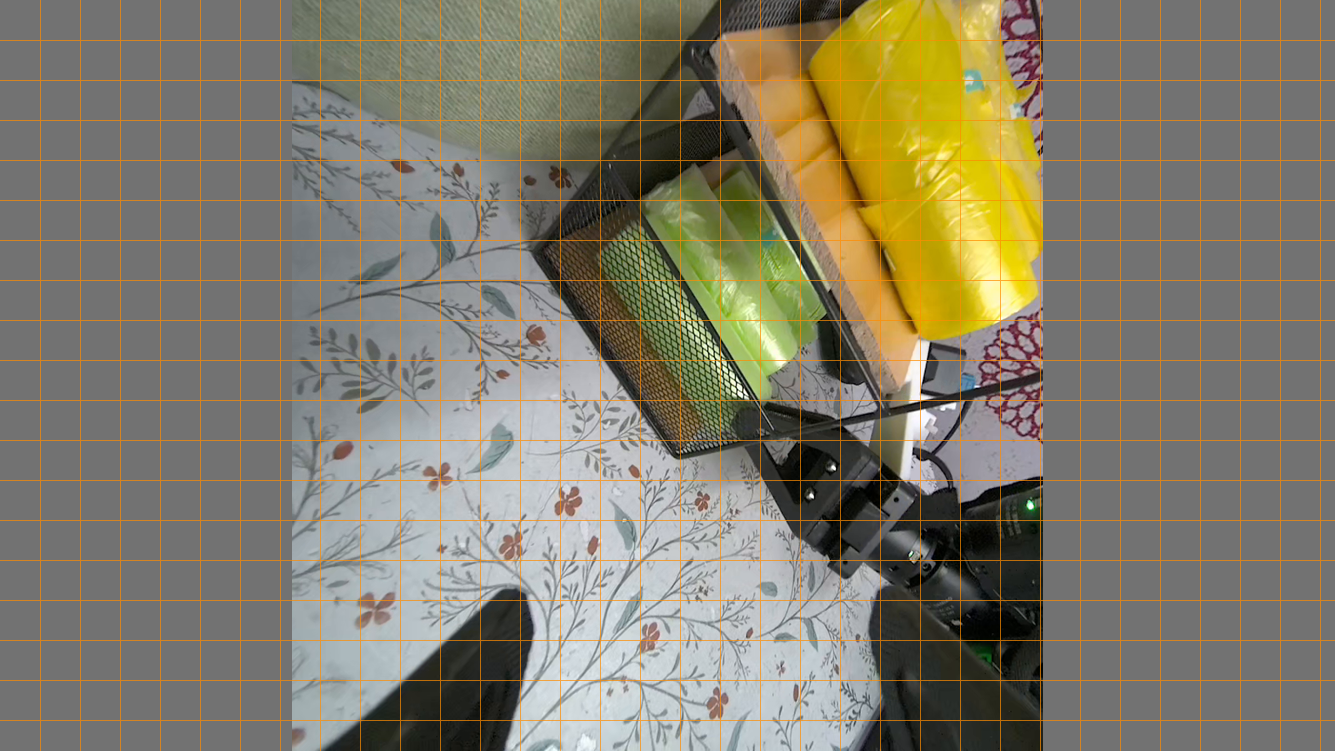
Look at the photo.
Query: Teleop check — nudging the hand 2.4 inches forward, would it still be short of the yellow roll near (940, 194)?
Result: yes
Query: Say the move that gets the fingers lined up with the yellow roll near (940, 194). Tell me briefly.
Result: You'd go 3.6 inches to the right and 2.8 inches up.
